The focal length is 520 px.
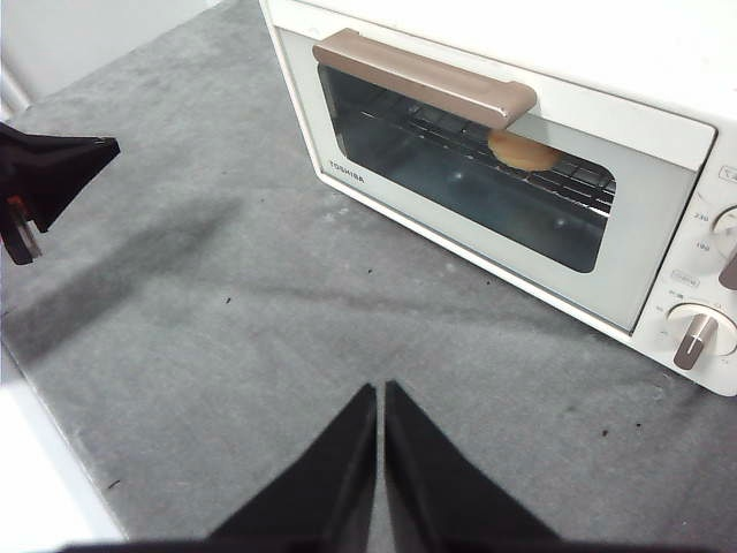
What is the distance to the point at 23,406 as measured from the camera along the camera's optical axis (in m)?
0.41

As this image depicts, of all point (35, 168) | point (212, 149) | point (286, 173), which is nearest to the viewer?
point (35, 168)

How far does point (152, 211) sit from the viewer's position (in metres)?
0.54

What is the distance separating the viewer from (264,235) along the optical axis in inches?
19.35

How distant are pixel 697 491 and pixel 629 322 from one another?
0.343ft

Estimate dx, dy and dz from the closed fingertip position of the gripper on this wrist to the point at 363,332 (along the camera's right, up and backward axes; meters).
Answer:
(-0.012, -0.016, -0.285)

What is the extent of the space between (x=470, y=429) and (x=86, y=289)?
0.37 metres

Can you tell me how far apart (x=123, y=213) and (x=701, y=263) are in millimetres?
512

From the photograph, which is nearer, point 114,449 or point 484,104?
point 484,104

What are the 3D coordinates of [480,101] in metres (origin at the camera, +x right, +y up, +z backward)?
(0.050, 0.084, -0.253)

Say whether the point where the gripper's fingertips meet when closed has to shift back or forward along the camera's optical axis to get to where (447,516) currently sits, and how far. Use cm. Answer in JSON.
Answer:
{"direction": "back", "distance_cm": 5.3}

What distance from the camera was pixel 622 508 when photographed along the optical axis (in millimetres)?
307

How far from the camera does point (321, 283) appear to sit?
44.5cm

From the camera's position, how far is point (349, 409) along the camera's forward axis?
0.347 feet

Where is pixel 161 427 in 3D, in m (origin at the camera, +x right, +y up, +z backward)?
(-0.159, -0.113, -0.383)

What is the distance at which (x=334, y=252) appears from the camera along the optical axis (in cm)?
46.5

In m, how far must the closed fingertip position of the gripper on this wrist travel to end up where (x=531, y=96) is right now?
0.19

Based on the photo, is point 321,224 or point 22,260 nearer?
point 22,260

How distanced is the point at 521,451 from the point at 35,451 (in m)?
0.35

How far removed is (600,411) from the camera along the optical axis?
13.50 inches

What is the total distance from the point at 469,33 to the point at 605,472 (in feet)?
0.88

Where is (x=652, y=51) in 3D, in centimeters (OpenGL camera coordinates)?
(12.2, 10.0, -23.3)

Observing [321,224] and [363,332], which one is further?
[321,224]

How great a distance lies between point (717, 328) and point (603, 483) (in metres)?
0.12

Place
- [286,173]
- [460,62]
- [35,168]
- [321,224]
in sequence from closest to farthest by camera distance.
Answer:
[460,62], [35,168], [321,224], [286,173]

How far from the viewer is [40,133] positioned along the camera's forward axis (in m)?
0.66

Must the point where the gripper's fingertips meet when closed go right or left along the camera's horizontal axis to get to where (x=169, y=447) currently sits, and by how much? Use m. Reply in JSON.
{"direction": "left", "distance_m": 0.149}
